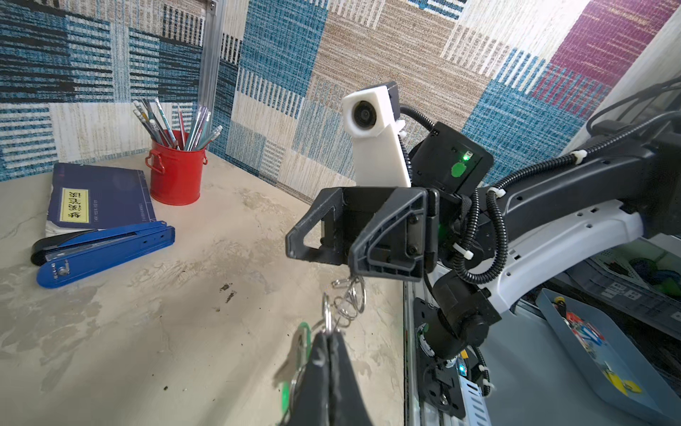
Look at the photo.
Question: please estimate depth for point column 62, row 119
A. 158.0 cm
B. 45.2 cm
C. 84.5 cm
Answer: B. 45.2 cm

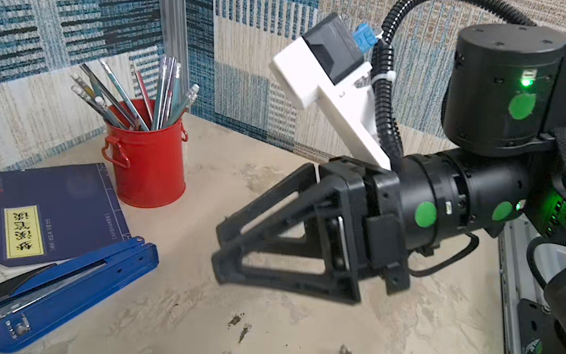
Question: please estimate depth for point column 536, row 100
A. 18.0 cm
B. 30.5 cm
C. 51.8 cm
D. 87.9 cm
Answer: A. 18.0 cm

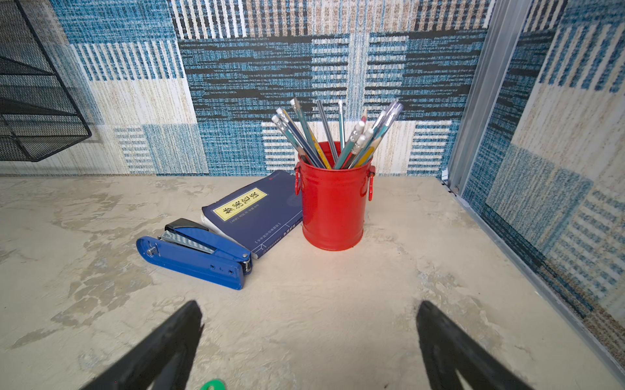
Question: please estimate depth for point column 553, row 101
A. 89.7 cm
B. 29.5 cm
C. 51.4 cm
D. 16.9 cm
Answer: B. 29.5 cm

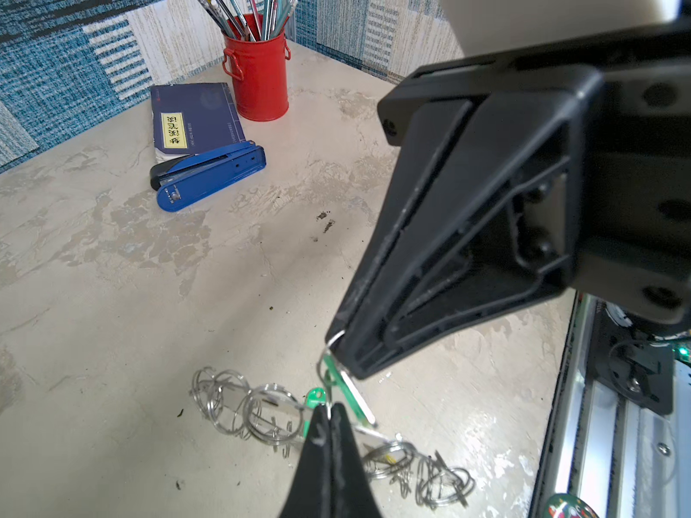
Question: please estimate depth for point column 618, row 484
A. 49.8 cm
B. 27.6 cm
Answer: B. 27.6 cm

